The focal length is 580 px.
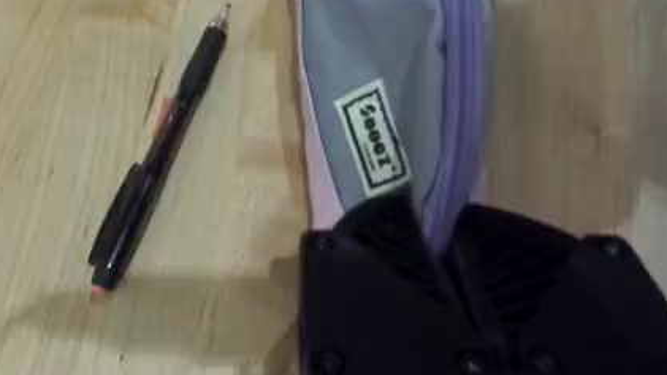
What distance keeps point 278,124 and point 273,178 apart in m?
0.03

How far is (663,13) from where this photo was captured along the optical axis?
31.2 cm

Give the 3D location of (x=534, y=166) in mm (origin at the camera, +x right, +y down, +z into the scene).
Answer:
(93, -10, 275)

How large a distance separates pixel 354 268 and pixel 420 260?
1.7cm

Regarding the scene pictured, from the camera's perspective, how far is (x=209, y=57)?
0.26 m

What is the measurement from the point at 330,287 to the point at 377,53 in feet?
0.36

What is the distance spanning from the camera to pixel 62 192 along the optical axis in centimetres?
24.2

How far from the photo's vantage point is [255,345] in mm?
234

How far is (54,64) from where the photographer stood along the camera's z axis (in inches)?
10.17

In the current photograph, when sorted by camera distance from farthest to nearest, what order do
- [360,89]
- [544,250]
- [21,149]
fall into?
[21,149]
[360,89]
[544,250]

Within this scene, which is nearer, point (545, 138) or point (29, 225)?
point (29, 225)

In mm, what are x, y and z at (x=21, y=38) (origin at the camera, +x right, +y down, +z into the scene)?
(-147, -70, 260)

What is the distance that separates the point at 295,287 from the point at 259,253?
21mm

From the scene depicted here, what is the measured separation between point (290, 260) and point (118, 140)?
9.4 cm

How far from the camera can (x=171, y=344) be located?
230 millimetres

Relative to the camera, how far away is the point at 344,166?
223mm

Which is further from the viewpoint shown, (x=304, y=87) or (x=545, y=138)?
(x=545, y=138)

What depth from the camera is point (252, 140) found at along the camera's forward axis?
26.0 cm

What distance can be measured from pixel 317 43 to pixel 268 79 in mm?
47

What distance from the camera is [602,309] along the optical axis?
12.5 centimetres

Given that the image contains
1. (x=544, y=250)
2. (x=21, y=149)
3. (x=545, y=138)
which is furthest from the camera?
(x=545, y=138)

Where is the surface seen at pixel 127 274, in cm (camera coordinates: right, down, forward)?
(-8.6, 3.6, 23.5)

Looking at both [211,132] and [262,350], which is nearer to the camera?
[262,350]
